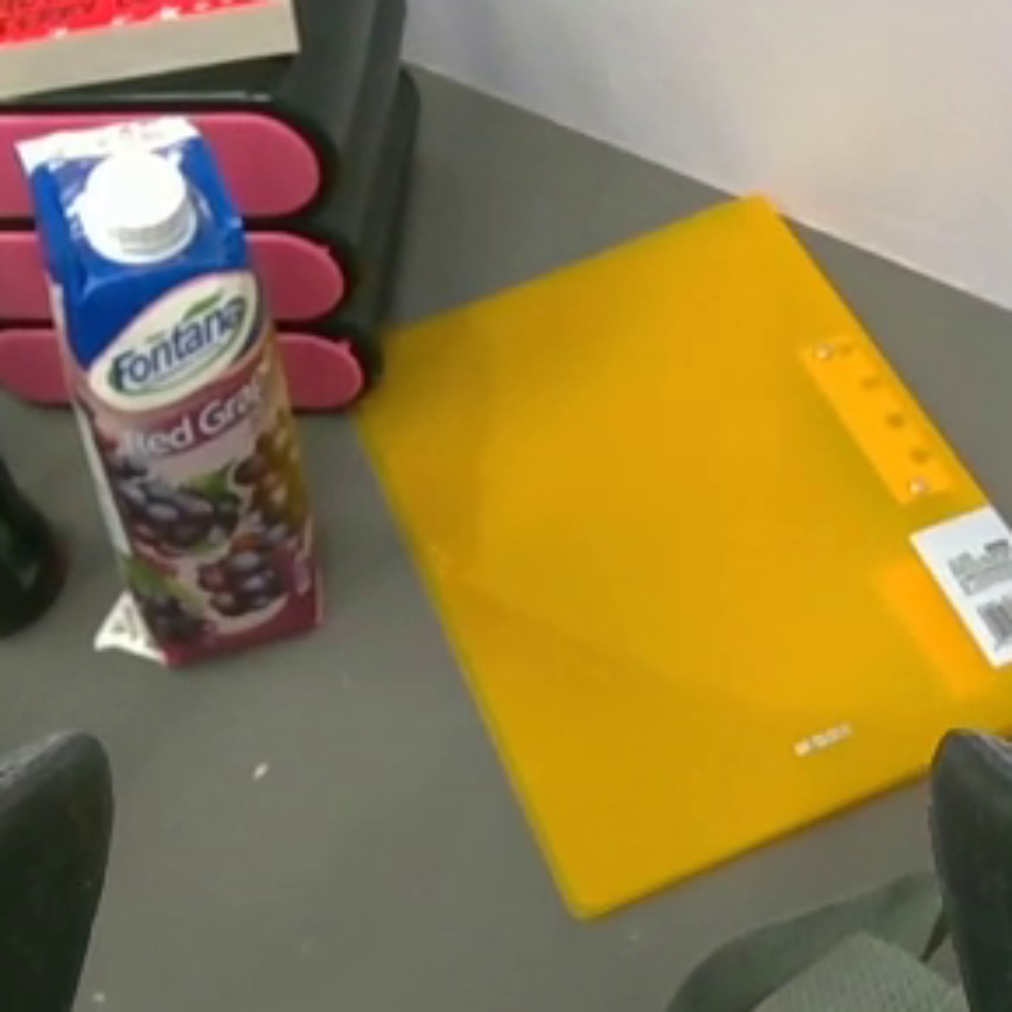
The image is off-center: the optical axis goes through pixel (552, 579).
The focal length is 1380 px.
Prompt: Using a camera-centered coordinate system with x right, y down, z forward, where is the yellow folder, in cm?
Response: (6.4, -2.0, 61.5)

